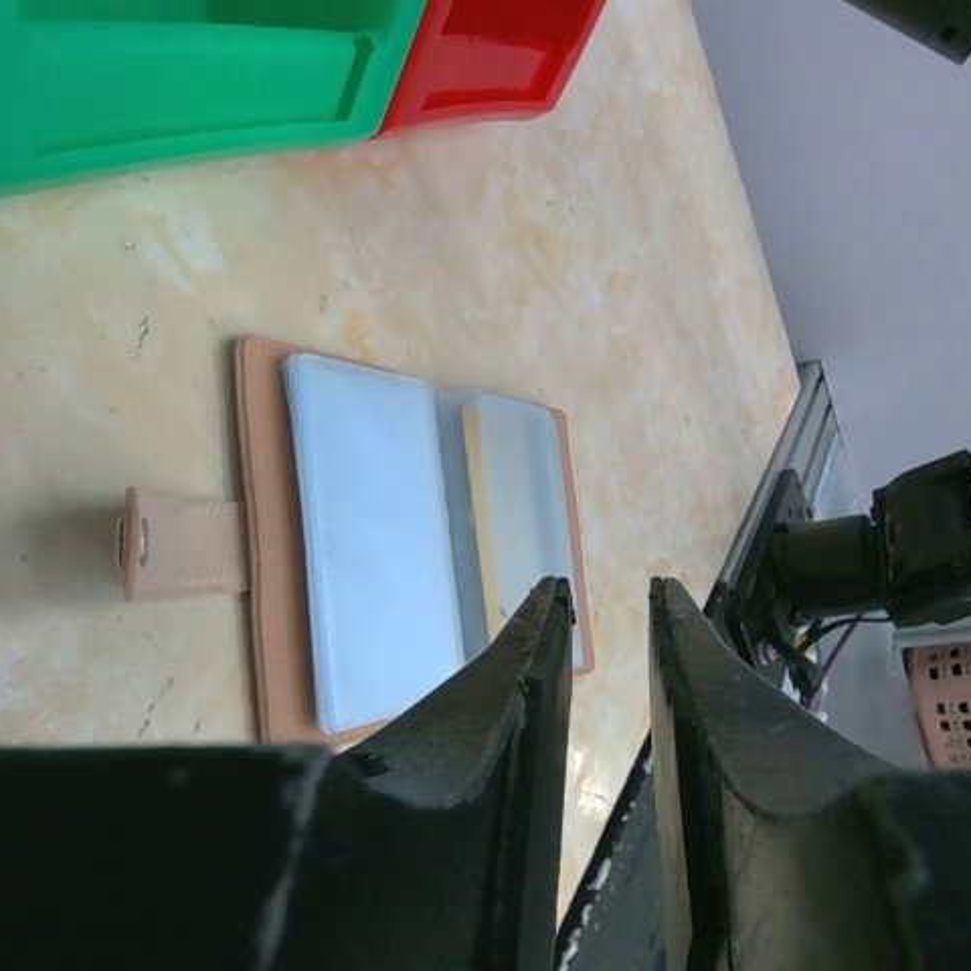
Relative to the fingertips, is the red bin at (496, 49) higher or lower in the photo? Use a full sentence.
In the photo, the red bin at (496, 49) appears higher than the fingertips.

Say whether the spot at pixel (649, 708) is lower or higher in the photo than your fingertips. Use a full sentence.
The spot at pixel (649, 708) is lower in the photo.

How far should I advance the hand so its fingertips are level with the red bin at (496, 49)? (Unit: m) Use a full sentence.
Looking down the gripper's axis, the fingertips are behind the red bin by 0.213 m.

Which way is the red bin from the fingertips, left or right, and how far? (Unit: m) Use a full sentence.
The lateral shift required before the jaws line up with the red bin is 0.038 m to the left.

